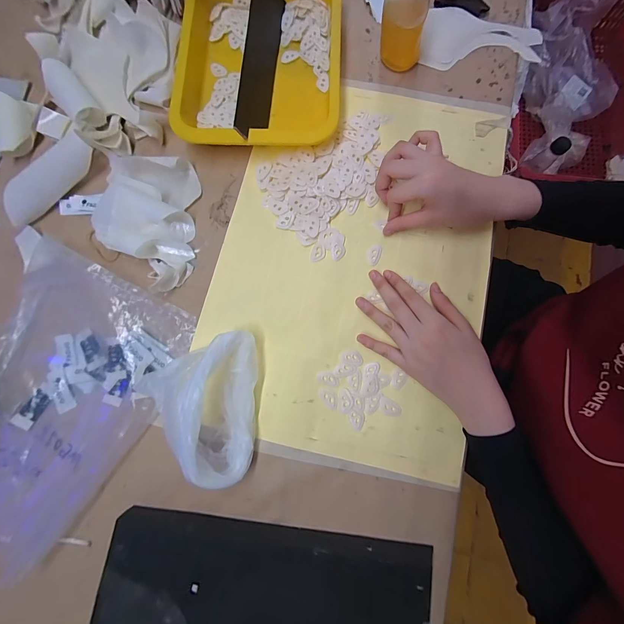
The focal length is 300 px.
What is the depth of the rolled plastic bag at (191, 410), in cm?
29.7
